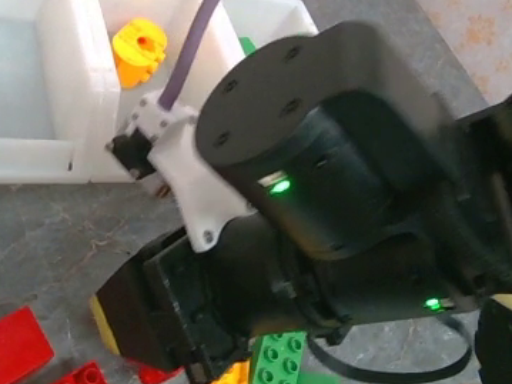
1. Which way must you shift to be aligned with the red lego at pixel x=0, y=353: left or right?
Left
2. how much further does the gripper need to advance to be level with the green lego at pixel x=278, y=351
20.4 centimeters
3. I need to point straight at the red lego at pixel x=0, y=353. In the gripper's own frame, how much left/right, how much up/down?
Left: 10.2 centimeters and down: 16.4 centimeters
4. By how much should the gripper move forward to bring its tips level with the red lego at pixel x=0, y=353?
13.7 centimeters
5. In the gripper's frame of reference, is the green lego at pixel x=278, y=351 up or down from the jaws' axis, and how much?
Down: 23.5 centimeters
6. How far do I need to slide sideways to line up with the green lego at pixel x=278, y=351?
Right: 5.5 centimeters
